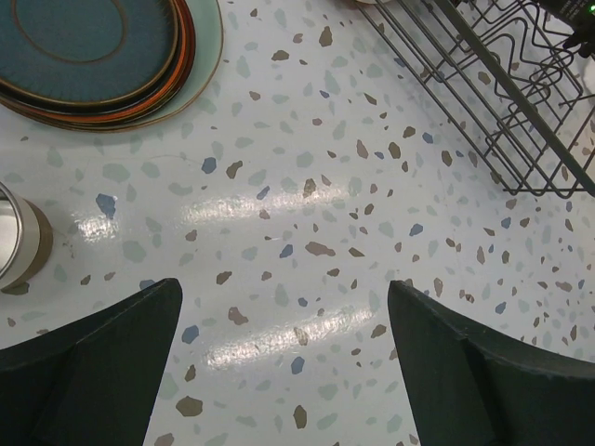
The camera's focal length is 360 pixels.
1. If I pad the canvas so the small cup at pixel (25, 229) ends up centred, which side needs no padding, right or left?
right
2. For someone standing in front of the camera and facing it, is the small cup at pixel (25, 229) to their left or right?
right
